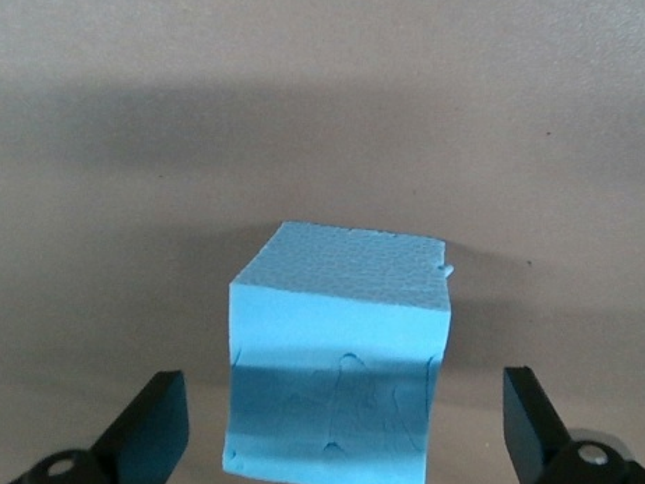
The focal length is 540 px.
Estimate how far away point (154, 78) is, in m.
0.189
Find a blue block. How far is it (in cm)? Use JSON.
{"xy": [339, 310], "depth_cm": 13.3}
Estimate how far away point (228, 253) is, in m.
0.202
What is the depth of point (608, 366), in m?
0.199
